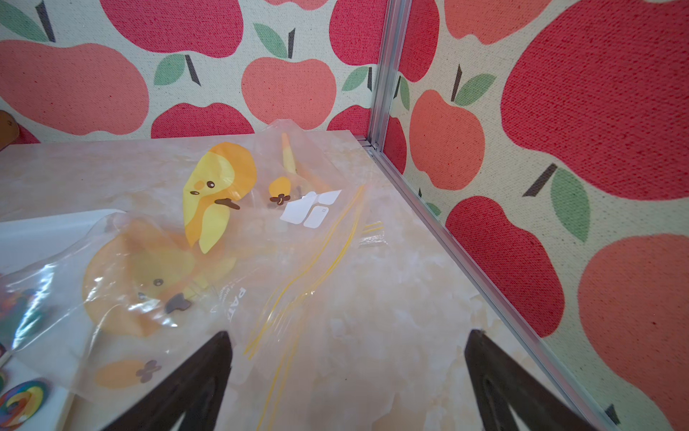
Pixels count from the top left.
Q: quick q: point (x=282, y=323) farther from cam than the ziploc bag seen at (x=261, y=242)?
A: No.
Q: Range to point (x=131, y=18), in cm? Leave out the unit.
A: 36.6
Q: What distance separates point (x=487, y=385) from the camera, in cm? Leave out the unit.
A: 8.3
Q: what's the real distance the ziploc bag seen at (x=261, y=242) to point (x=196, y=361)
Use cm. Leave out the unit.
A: 20.9
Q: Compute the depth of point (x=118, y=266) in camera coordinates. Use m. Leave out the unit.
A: 0.181
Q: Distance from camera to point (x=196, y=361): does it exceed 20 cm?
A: No.
